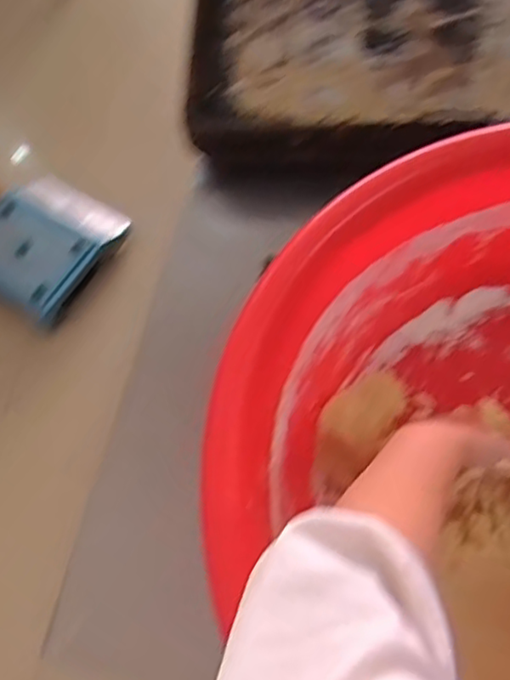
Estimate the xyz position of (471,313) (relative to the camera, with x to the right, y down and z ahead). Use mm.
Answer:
(245, -31, 740)

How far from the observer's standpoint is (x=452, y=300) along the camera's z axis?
0.730m

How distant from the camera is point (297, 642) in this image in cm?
27.8

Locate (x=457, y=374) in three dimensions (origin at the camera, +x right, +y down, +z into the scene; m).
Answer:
(0.220, 0.037, 0.712)

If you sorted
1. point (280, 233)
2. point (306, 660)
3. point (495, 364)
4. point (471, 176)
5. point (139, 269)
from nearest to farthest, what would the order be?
point (306, 660), point (471, 176), point (495, 364), point (280, 233), point (139, 269)

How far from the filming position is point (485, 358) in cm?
71.6

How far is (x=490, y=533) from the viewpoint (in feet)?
1.816

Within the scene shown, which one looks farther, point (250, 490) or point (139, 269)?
point (139, 269)

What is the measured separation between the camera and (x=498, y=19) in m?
0.860

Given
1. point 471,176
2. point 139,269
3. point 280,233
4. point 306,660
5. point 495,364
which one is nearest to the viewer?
point 306,660

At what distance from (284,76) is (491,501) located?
23.02 inches

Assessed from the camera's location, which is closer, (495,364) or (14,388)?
(495,364)

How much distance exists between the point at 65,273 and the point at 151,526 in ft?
3.260

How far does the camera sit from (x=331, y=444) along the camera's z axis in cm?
65.3

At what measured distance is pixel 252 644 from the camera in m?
0.277

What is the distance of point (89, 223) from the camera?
1.709m

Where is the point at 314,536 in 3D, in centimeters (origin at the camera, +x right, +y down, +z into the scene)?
(3.0, 9.8, 33.2)

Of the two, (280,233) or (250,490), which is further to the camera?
(280,233)

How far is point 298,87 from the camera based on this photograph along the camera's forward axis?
0.845 m

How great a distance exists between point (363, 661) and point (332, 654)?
25 mm

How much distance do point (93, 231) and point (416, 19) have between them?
1042 millimetres

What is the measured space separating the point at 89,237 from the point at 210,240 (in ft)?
3.031

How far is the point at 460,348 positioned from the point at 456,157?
219 millimetres
